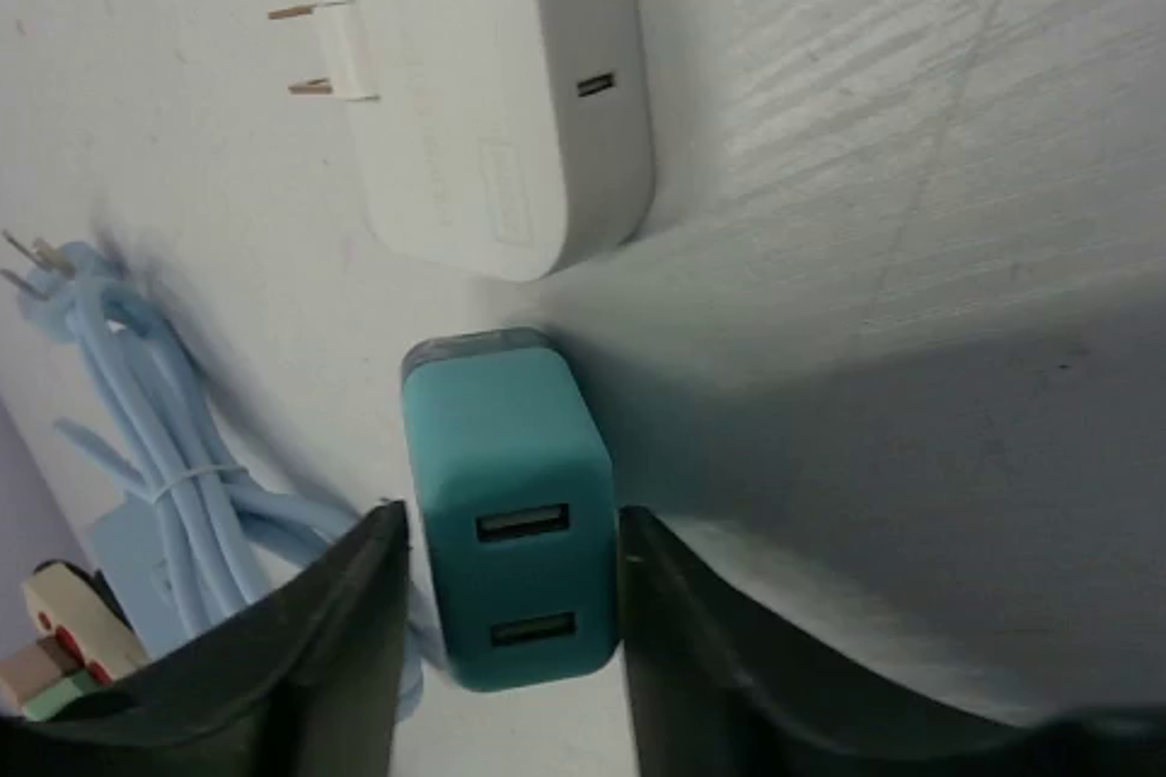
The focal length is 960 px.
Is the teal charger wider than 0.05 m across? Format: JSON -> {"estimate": false}
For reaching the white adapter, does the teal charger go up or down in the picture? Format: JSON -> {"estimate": "up"}
